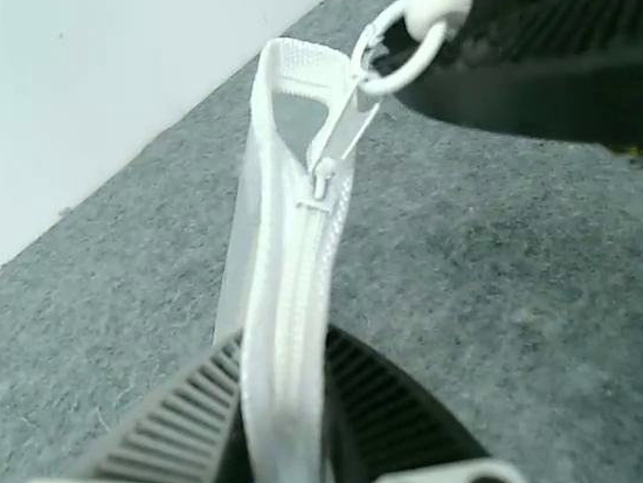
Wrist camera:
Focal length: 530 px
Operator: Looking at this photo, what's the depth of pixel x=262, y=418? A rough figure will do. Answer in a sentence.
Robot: Pixel x=262, y=418 lies at roughly 4 in from the camera.
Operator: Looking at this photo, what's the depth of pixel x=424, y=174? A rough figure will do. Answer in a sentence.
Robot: Pixel x=424, y=174 lies at roughly 17 in from the camera.
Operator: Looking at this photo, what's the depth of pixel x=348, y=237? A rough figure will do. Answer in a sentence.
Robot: Pixel x=348, y=237 lies at roughly 16 in from the camera.
